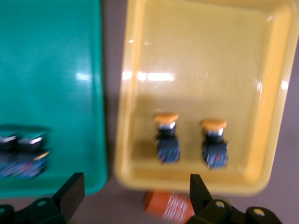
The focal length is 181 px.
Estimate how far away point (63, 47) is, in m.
0.286
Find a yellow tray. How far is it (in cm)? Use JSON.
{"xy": [276, 93], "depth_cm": 30.1}
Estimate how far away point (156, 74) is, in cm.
30.1
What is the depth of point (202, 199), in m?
0.115
